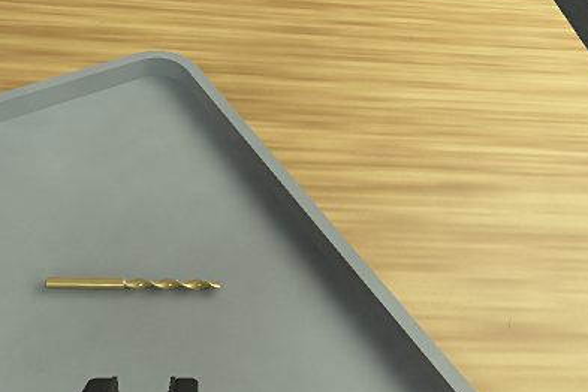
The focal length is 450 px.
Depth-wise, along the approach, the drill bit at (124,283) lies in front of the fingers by 4.4 cm.
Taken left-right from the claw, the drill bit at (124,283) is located 1.3 cm left.
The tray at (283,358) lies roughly 5.0 cm from the fingertips.
